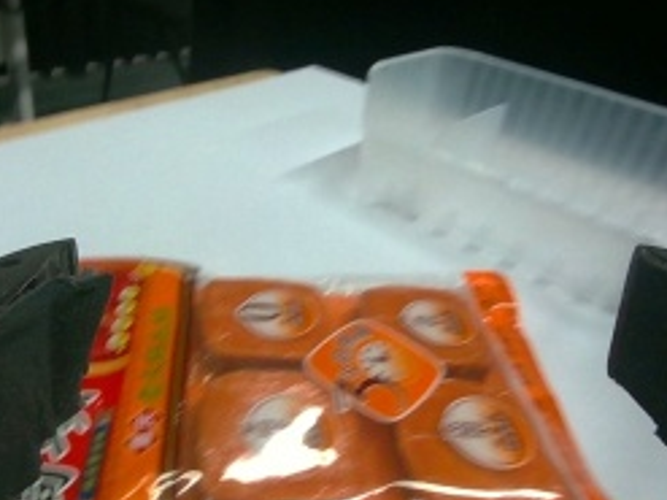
Seen from the camera, the bag @ x=330, y=422 lies at a depth of 22.9 cm.
The vector from the spot at pixel x=268, y=31 to the bag @ x=330, y=422 has a length of 148.5 cm.
The nearer to the camera, of the tray @ x=557, y=174 and the spot at pixel x=330, y=331, is the spot at pixel x=330, y=331.
The estimated depth of the spot at pixel x=641, y=190 from the camera is 45.6 cm.
A string stretched from the tray @ x=557, y=174 to the spot at pixel x=330, y=331 would measure 29.5 cm.
